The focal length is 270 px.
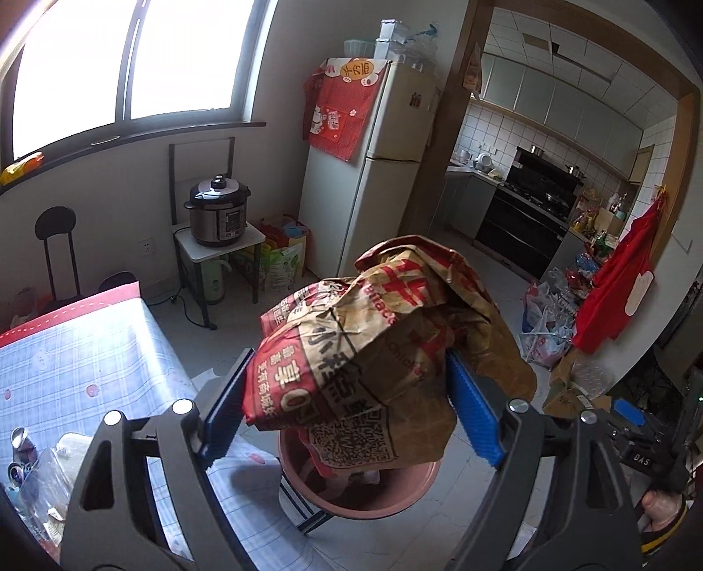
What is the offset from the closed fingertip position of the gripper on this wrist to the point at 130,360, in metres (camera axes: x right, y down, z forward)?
(-0.358, 0.092, 0.185)

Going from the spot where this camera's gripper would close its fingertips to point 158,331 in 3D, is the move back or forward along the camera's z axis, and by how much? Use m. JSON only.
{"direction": "forward", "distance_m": 0.263}

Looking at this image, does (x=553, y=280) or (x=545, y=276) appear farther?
(x=545, y=276)

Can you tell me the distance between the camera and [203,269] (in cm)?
121.6

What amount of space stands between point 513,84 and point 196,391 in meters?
3.551

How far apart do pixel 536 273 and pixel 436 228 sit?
126.6 cm

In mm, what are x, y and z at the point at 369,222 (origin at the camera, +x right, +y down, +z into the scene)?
(96, -331, 1480)

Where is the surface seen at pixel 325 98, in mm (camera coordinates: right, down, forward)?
(-144, -997, 1219)

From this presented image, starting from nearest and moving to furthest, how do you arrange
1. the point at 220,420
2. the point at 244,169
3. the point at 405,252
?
the point at 220,420
the point at 405,252
the point at 244,169

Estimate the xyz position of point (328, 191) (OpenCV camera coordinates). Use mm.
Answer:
(-131, -505, 1453)

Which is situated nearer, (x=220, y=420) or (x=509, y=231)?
(x=220, y=420)

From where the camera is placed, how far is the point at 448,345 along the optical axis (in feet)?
0.339

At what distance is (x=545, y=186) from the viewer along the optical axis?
92.73 inches

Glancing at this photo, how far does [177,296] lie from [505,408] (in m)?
1.638

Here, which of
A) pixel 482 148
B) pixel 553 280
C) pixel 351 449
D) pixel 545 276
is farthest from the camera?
pixel 482 148

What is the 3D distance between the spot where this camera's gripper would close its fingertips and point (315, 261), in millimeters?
1624

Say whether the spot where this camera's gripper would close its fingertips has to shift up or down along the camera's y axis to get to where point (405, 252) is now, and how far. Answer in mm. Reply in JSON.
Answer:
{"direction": "up", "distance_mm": 48}

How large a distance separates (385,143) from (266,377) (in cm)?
132.4

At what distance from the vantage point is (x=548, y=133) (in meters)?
2.143

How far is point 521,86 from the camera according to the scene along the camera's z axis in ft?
6.417

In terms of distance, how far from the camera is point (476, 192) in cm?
265.6

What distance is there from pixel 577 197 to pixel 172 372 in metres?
3.573

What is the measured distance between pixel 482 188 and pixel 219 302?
8.982 ft

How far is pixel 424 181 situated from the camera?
1615mm

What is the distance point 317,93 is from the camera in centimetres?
124.4

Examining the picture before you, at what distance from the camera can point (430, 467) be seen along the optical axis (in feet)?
1.129

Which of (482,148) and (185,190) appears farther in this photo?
(482,148)
